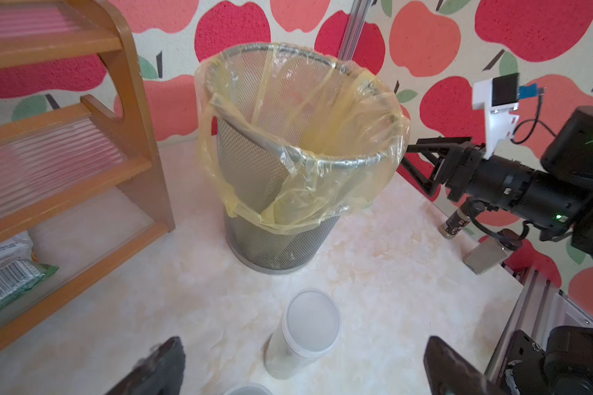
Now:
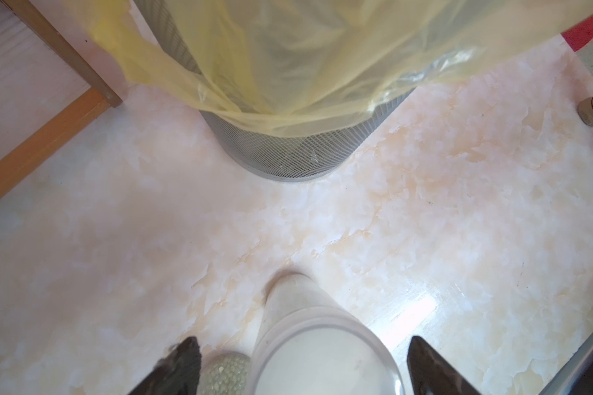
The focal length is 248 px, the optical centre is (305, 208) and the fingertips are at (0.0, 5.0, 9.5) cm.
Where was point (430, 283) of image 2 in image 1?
[373, 339]
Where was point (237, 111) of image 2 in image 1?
[274, 224]
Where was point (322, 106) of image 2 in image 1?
[304, 221]
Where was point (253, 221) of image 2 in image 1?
[253, 300]
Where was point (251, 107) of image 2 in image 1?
[279, 221]
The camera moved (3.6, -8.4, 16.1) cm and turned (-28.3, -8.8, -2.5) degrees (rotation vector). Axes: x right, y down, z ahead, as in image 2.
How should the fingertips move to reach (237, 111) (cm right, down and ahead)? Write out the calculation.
Same point in image 1: (274, 224)
Lens distortion: small
With the camera's turn undone = (274, 224) rotated by (28.3, 8.8, 2.5) degrees = (314, 94)
Shift in x = 314 - 237 = 77 px
Pixels from centre = 314 - 305 = 9 px
Depth = (focal length * move right - pixels from centre * move ahead) / shift = (248 * 3.6 - 9 * 16.1) / 77 = (892.8 - 144.9) / 77 = 747.9 / 77 = 9.7 cm
Right of the camera ~ -2.6 cm
Down from the camera ~ -3.6 cm
From the fingertips = (right, down, depth) - fingertips = (-2.6, -3.6, 9.7) - (0.0, 5.0, 9.5) = (-2.6, -8.6, 0.2) cm
If I closed now, would that point be between the fingertips? no
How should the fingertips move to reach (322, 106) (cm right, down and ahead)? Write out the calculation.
Same point in image 1: (304, 221)
Lens distortion: small, but non-square pixels can throw off triangulation
Depth ~ 8.5 cm
Right of the camera ~ 0.6 cm
Down from the camera ~ -3.3 cm
From the fingertips = (right, down, depth) - fingertips = (0.6, -3.3, 8.5) - (0.0, 5.0, 9.5) = (0.6, -8.3, -1.0) cm
If I closed now, would that point be between the fingertips? no
